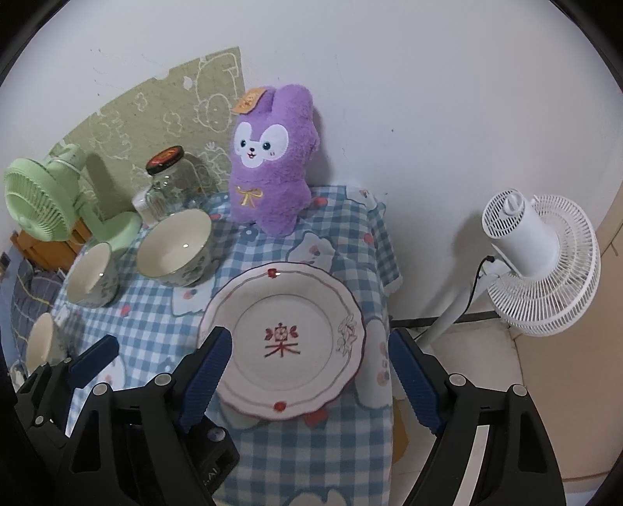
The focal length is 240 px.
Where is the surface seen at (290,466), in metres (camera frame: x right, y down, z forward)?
(-0.018, 0.194, 0.173)

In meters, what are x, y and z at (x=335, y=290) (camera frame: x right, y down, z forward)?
(0.028, 0.025, 0.261)

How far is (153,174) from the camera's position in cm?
30.2

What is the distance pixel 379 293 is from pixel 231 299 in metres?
0.179

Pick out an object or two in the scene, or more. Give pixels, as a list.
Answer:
- glass jar (171, 187)
- smallest bowl (38, 342)
- cotton swab jar (141, 204)

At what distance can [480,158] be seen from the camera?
0.339 m

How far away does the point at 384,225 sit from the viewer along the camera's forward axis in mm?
461

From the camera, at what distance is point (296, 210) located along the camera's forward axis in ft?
1.095

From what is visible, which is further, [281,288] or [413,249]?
[413,249]

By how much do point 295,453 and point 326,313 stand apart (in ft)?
0.516

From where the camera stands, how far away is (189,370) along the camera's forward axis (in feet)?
0.258

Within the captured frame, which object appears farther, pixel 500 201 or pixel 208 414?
pixel 500 201

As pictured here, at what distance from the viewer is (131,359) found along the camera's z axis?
252mm

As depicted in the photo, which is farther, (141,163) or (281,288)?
(141,163)

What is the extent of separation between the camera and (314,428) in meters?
0.198

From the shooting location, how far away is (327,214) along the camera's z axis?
378 mm

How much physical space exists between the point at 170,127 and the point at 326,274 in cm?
37.6

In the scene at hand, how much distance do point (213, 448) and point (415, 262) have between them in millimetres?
629
